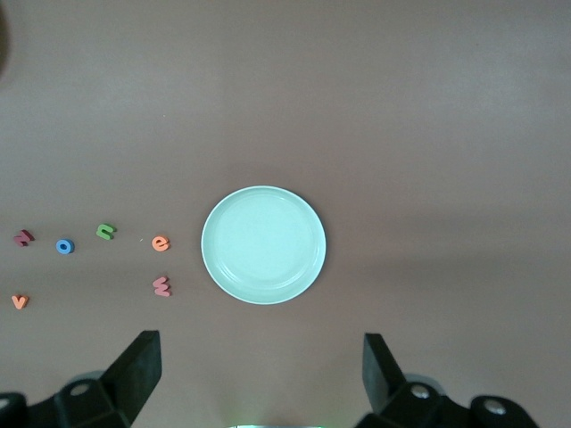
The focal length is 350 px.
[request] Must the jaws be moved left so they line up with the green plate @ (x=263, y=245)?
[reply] yep
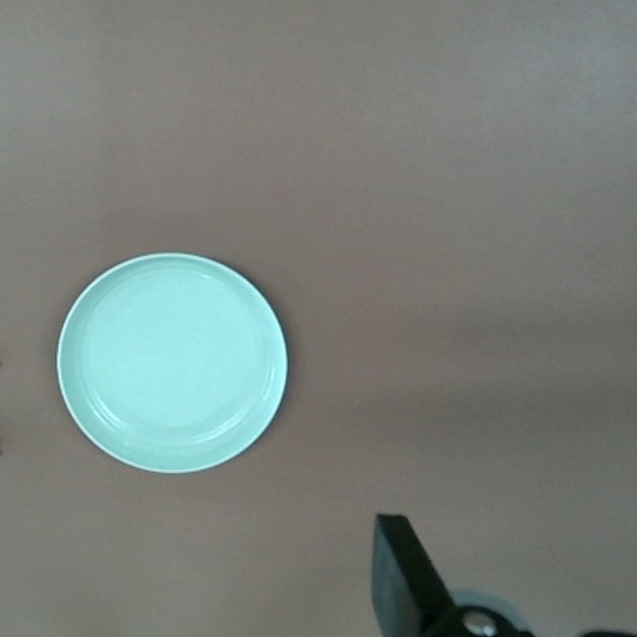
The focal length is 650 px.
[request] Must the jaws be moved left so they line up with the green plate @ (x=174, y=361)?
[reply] yep
